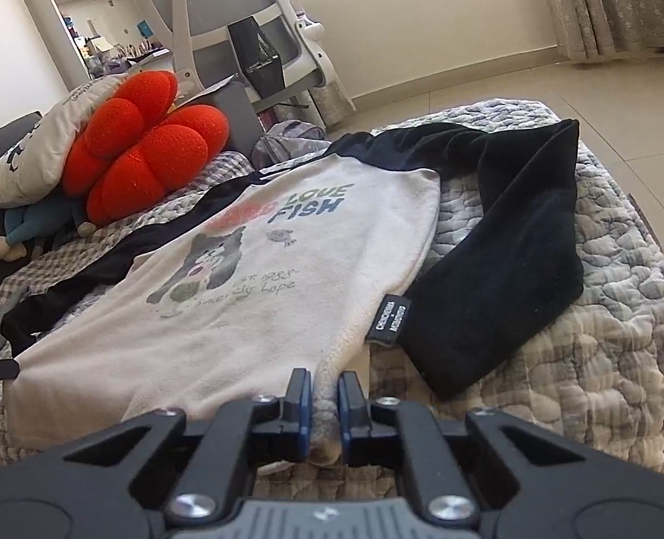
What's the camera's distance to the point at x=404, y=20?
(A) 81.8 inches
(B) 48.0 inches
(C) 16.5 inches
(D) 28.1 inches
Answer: A
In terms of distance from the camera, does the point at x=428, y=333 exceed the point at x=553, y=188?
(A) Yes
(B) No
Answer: B
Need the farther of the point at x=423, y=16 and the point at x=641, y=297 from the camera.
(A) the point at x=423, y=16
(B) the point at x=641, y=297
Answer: A
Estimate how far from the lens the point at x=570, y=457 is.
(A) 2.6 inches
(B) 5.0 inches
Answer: A
